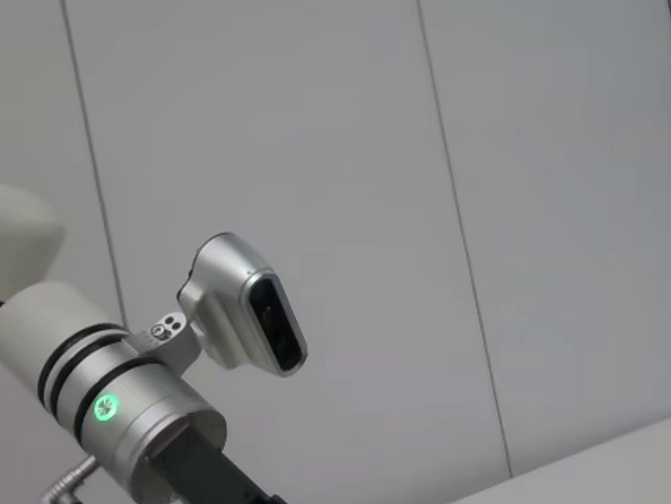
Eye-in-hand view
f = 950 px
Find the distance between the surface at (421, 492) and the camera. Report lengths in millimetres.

About 1021 millimetres

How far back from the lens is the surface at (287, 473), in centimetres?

About 96 centimetres

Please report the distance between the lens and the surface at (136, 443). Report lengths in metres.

About 0.51 metres

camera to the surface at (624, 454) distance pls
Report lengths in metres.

About 1.03 metres

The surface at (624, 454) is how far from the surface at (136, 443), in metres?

About 0.67 metres

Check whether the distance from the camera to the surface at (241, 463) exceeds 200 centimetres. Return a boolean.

False

